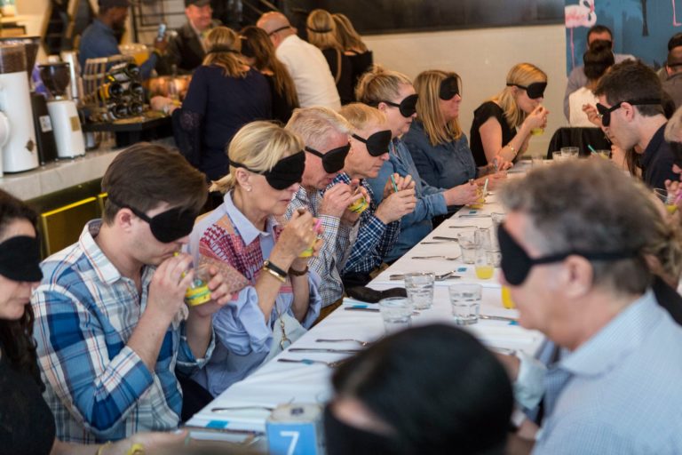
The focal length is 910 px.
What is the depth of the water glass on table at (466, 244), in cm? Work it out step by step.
Edges: (467, 228), (468, 264)
Physical size ≈ 13.5 cm
Size in pixels = √((468 - 467)² + (264 - 228)²) = 36 px
Depth = focal length × physical size / size in pixels = 910 × 13.5 / 36 = 341.2 cm
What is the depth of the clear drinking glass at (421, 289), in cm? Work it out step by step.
Edges: (419, 272), (419, 310)
Physical size ≈ 11.8 cm
Size in pixels = 310 - 272 = 38 px
Depth = focal length × physical size / size in pixels = 910 × 11.8 / 38 = 282.6 cm
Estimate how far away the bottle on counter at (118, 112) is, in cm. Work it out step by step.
Edges: (106, 109), (129, 109)
Physical size ≈ 13.5 cm
Size in pixels = 129 - 106 = 23 px
Depth = focal length × physical size / size in pixels = 910 × 13.5 / 23 = 534.1 cm
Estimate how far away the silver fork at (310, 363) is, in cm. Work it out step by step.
Edges: (277, 361), (342, 362)
Physical size ≈ 17.7 cm
Size in pixels = √((342 - 277)² + (362 - 361)²) = 65 px
Depth = focal length × physical size / size in pixels = 910 × 17.7 / 65 = 247.8 cm
